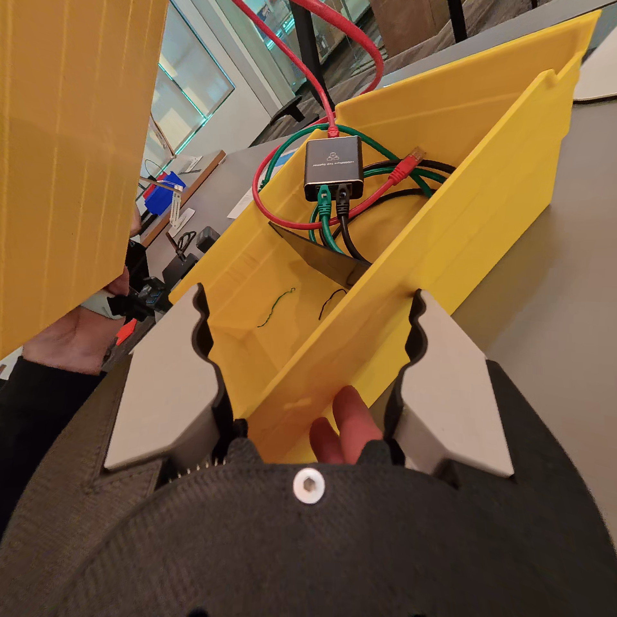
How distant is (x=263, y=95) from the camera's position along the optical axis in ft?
14.432

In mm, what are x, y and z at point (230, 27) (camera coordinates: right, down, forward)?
(-1119, -4049, 3734)

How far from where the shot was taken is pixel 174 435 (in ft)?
0.202

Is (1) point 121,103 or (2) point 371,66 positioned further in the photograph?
(2) point 371,66

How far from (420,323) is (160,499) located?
0.303 ft

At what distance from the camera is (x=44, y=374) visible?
0.927ft

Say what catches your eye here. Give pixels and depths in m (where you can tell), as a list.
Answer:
- red cord (333, 131)
- black cord (343, 202)
- small black switch (334, 163): 0.207 m
- loose red plug (405, 167): 0.206 m
- long yellow bin (467, 217): 0.133 m
- green cord (324, 203)

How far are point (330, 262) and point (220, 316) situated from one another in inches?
5.83

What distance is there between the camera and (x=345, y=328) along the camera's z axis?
122mm

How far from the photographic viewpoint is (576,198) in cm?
18.1

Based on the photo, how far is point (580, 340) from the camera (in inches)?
5.54

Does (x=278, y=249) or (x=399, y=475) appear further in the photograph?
(x=278, y=249)

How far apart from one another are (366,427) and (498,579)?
0.273ft

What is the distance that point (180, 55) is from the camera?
12.694ft

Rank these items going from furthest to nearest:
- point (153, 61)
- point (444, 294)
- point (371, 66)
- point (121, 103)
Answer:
point (371, 66) → point (153, 61) → point (121, 103) → point (444, 294)

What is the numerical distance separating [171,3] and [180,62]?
630 millimetres

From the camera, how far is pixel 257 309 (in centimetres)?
30.7

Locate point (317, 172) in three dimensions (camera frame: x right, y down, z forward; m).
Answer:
(0.007, -0.109, 0.207)
